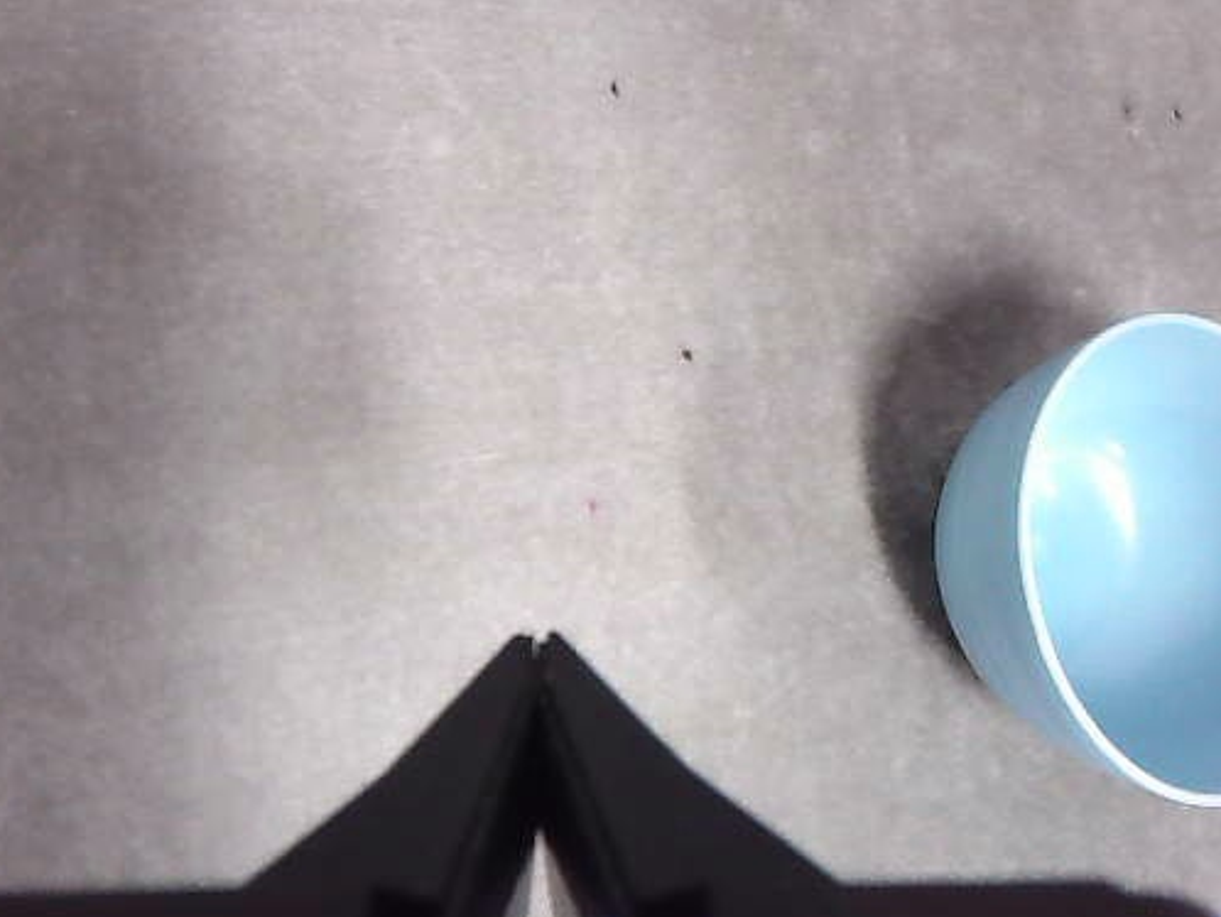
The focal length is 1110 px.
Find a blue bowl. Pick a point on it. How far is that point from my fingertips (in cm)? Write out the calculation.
Where the fingertips would meet: pixel (544, 713), depth ≈ 12.3 cm
Blue bowl: pixel (1119, 516), depth ≈ 33.5 cm
Ahead = object depth - fingertip depth = 33.5 - 12.3 = 21.2 cm
Right of the fingertips ≈ 17.4 cm
Down from the fingertips ≈ -0.9 cm
Distance = √(ahead² + right² + down²) = √(21.2² + 17.4² + (-0.9)²) = 27.4 cm
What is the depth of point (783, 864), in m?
0.081
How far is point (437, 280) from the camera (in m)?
0.268
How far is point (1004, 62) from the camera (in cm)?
35.0
